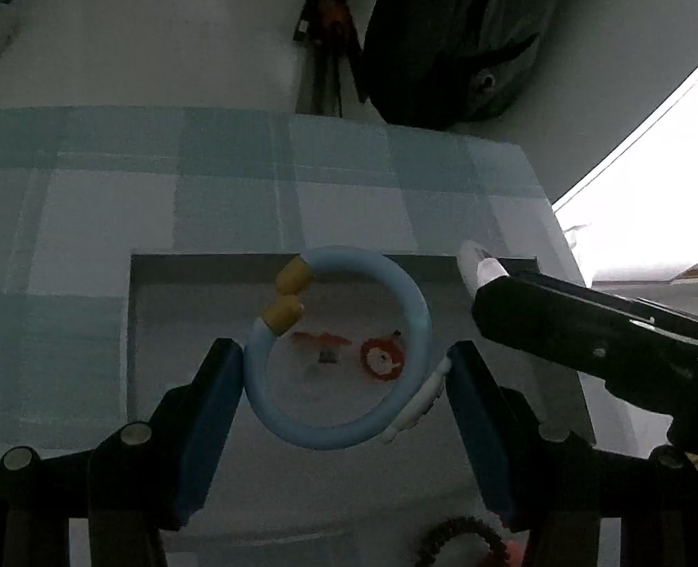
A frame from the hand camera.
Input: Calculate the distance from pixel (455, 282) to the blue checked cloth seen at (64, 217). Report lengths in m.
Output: 0.199 metres
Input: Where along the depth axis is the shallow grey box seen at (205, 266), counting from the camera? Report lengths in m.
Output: 0.145 metres
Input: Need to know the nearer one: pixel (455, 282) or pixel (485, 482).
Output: Pixel (485, 482)
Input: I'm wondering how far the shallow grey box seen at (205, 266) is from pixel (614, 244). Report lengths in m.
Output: 0.668 metres
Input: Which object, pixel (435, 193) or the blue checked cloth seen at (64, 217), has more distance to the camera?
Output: Pixel (435, 193)
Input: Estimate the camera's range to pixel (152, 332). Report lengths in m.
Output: 0.173 metres
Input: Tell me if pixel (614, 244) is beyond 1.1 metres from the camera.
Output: No
